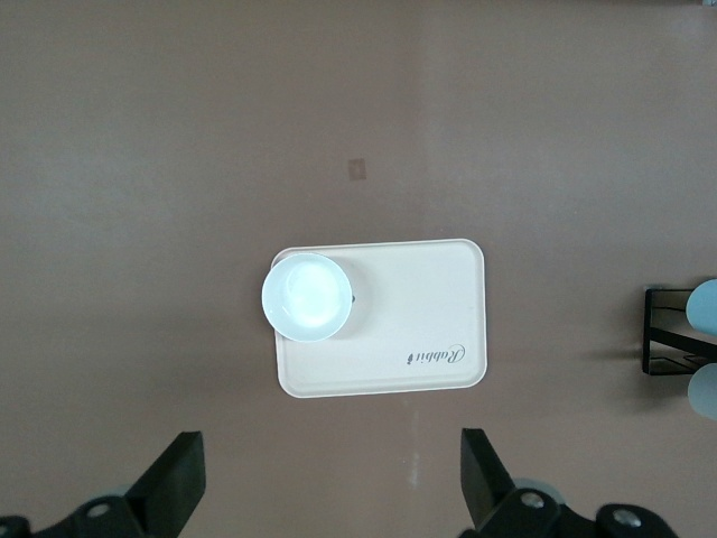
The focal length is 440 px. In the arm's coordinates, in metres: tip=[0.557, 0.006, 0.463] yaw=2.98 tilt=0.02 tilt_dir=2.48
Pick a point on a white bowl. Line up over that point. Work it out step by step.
White bowl: pixel (307, 297)
Where the gripper would land: (348, 290)
Offset right in the picture ≈ -0.058 m
Offset up in the picture ≈ -0.012 m
Picture right, in the arm's axes = (cos(yaw), sin(yaw)) = (cos(2.98), sin(2.98)) = (-0.987, 0.161)
Picture up, in the arm's axes = (-sin(yaw), cos(yaw)) = (-0.161, -0.987)
Move = offset right × picture right + offset up × picture up = -0.058 × (-0.987, 0.161) + (-0.012) × (-0.161, -0.987) = (0.059, 0.003) m
Target = tip + move = (0.557, 0.006) + (0.059, 0.003) = (0.616, 0.009) m
Distance to move = √(0.059² + 0.003²) = 0.059 m
Already lined up (within 0.02 m)? 0.059 ≥ 0.02, so no
